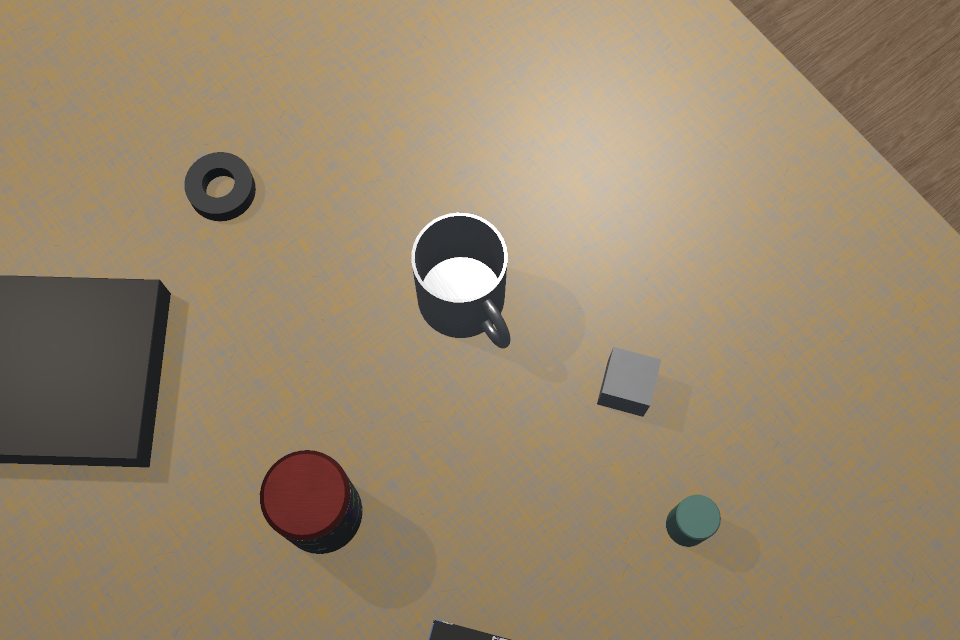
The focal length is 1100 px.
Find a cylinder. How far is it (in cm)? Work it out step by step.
Pixel: (693, 520)
Endpoints: (677, 505), (709, 537)
Size in pixels = √((709 - 677)² + (537 - 505)²) = 45 px
Real size ≈ 3.8 cm
Depth = focal length × real size / size in pixels = 1100 × 3.8 / 45 = 92.9 cm
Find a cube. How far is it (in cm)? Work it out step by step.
Pixel: (629, 382)
Endpoints: (621, 410), (637, 353)
Size in pixels = √((637 - 621)² + (410 - 353)²) = 59 px
Real size ≈ 5.4 cm
Depth = focal length × real size / size in pixels = 1100 × 5.4 / 59 = 100.7 cm
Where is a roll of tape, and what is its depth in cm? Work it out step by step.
Pixel: (212, 171)
Endpoints: (205, 156), (235, 217)
Size in pixels = √((235 - 205)² + (217 - 156)²) = 68 px
Real size ≈ 7.0 cm
Depth = focal length × real size / size in pixels = 1100 × 7.0 / 68 = 113.2 cm
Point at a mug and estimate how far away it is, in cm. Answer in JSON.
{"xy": [462, 272], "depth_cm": 106.8}
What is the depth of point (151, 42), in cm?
115.1
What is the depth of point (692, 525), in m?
0.943
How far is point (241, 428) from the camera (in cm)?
102.4
